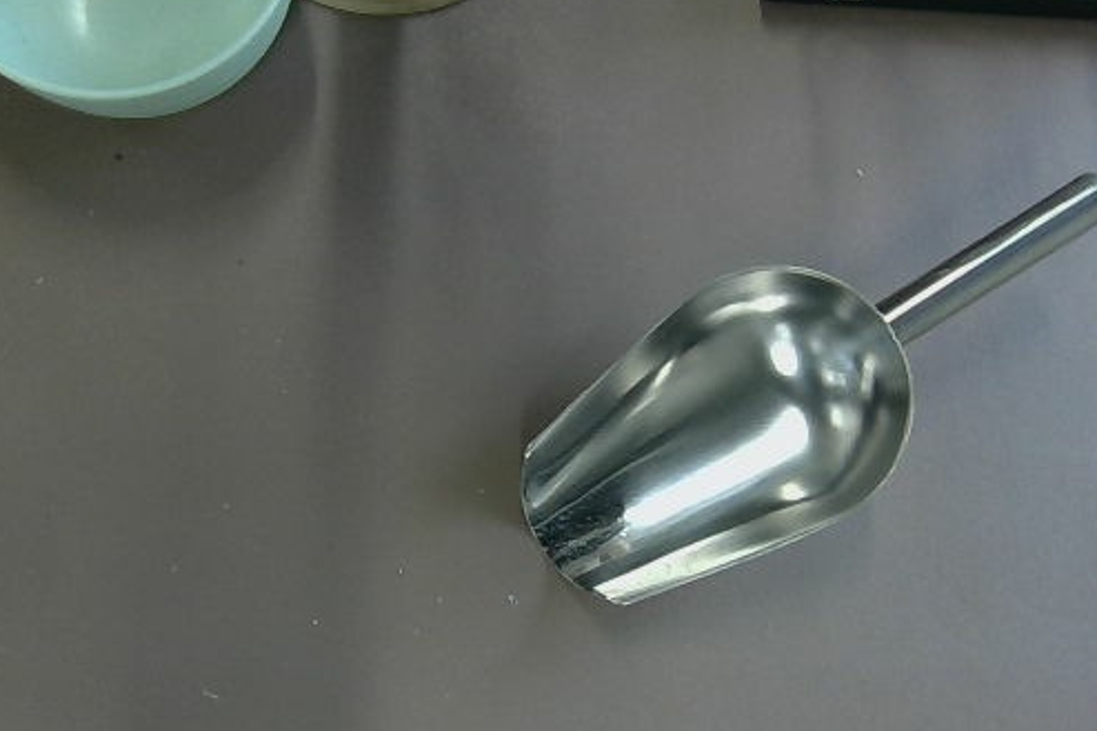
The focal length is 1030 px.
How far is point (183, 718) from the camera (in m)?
0.386
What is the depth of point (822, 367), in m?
0.380
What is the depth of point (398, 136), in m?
0.417
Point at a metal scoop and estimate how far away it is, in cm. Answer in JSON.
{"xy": [742, 456], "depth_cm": 38.2}
